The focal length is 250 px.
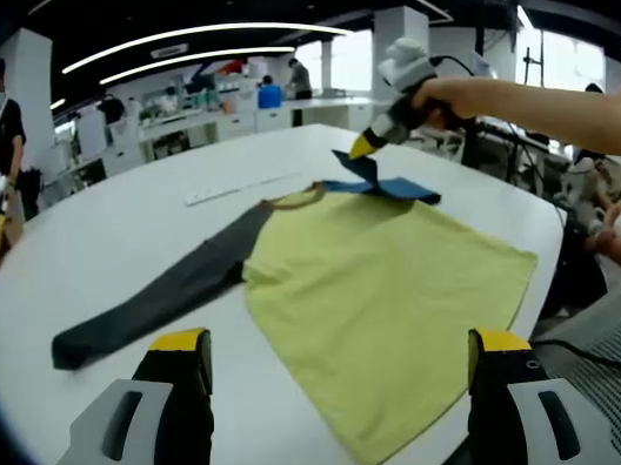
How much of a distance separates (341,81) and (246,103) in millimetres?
3682

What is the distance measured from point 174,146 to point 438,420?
5.163 metres

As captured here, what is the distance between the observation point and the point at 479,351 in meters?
0.076

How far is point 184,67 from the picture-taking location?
4.497 meters

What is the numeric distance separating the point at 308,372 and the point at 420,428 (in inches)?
4.29

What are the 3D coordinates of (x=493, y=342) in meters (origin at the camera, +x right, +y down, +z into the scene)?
(0.076, 0.048, 0.078)

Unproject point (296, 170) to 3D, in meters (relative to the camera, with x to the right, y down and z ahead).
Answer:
(-0.036, -0.156, 0.619)

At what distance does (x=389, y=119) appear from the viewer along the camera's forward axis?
293 mm

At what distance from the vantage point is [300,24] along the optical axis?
3.927 metres

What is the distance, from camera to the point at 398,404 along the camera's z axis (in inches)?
6.28

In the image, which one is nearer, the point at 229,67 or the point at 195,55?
the point at 195,55

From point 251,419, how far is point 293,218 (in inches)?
12.13

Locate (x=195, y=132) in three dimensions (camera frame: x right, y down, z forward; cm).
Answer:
(-227.4, -191.3, 421.4)

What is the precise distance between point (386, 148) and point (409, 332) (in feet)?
2.271

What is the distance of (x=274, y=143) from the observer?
34.66 inches

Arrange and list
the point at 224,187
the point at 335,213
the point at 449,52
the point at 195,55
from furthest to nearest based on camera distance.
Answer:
the point at 195,55, the point at 449,52, the point at 224,187, the point at 335,213

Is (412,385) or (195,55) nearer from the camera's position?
(412,385)

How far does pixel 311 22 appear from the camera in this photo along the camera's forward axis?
4.077 metres

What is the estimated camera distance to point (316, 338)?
0.748 ft

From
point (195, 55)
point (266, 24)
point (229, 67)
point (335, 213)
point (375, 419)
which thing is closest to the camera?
point (375, 419)

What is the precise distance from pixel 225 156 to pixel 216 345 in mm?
695

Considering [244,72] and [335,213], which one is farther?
[244,72]

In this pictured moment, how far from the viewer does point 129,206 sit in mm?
529
